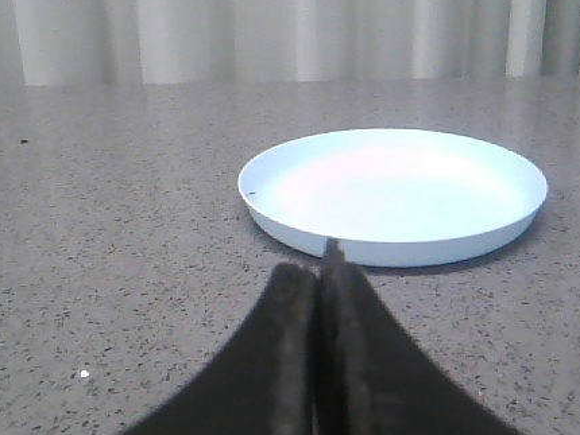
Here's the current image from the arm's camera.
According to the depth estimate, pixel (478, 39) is 28.6 inches from the camera.
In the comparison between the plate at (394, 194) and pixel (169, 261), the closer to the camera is pixel (169, 261).
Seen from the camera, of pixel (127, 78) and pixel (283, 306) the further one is pixel (127, 78).
